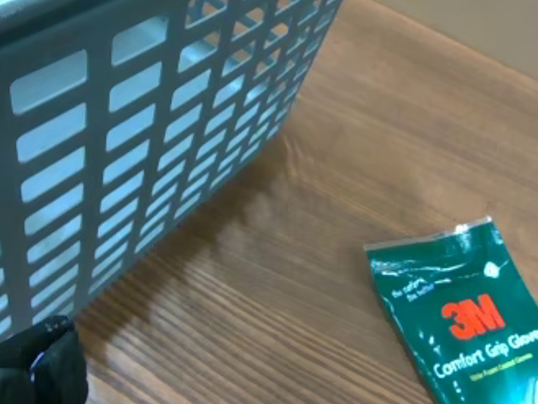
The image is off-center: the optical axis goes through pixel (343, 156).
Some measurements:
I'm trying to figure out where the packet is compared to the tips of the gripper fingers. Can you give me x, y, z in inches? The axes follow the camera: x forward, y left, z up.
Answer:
(11.8, -4.7, -4.9)
